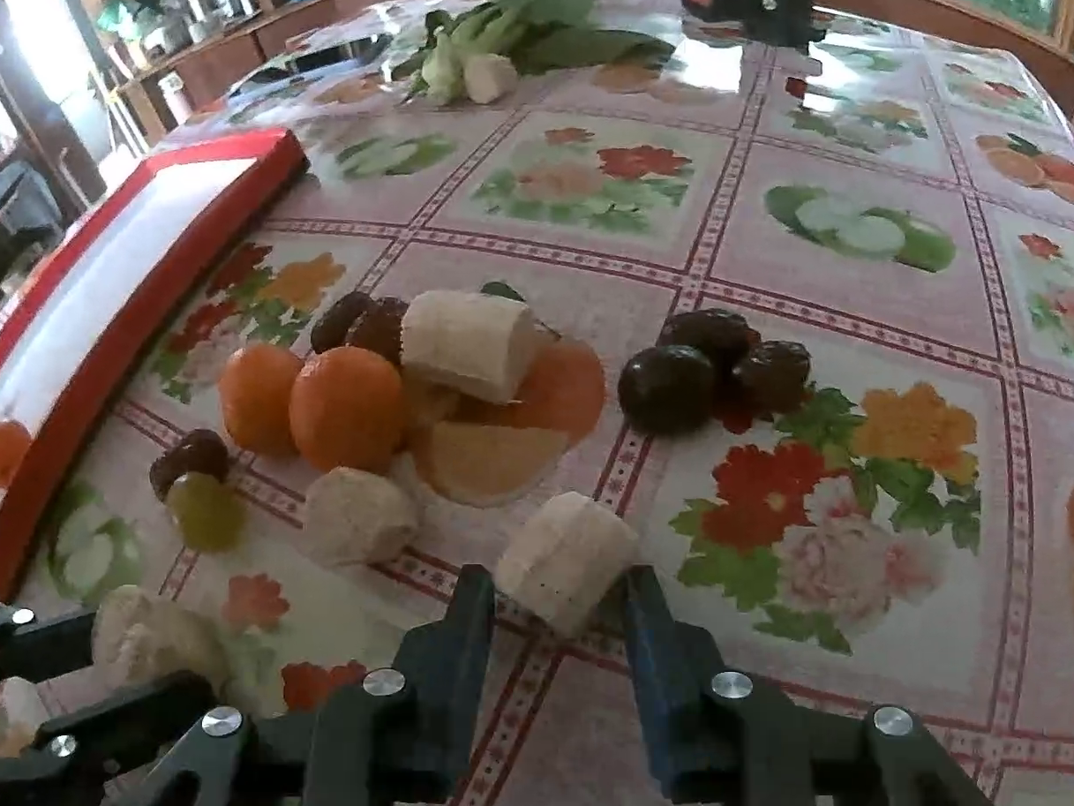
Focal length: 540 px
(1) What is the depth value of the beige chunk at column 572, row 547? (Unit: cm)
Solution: 11.4
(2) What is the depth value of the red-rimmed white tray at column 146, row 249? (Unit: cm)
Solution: 26.7
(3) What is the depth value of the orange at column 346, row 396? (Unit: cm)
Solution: 13.6
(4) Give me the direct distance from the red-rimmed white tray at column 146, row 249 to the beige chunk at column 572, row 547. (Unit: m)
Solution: 0.344
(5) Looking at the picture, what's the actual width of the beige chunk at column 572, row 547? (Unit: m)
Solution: 0.023
